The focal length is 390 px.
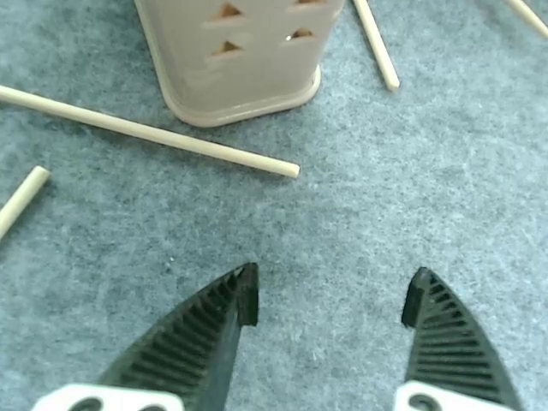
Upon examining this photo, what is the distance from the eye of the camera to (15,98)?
15.7 cm

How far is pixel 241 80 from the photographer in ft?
0.49

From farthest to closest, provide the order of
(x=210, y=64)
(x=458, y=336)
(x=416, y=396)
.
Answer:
(x=210, y=64), (x=458, y=336), (x=416, y=396)

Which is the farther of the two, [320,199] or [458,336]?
[320,199]

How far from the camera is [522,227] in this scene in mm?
181

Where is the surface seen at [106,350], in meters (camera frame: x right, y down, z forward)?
(-0.064, 0.053, 0.140)

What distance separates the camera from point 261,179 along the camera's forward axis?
16.8cm

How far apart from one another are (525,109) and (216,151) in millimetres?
160

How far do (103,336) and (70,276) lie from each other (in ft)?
0.08

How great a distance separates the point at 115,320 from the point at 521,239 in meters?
0.18

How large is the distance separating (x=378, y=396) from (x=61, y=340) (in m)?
0.12

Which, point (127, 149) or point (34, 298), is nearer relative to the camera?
point (34, 298)

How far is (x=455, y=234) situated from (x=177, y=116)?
5.26 inches

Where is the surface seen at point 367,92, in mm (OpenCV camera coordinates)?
(41, -55, 189)

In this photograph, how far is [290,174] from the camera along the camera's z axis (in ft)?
0.55

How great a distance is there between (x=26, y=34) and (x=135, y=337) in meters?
0.14

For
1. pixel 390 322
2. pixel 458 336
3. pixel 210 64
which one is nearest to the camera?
pixel 458 336

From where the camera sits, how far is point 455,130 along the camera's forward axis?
191mm

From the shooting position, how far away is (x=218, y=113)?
0.17 meters

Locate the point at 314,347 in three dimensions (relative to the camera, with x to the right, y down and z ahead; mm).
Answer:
(12, 56, 152)

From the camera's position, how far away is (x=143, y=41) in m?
0.18

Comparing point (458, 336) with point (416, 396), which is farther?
point (458, 336)

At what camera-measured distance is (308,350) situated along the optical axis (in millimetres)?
152
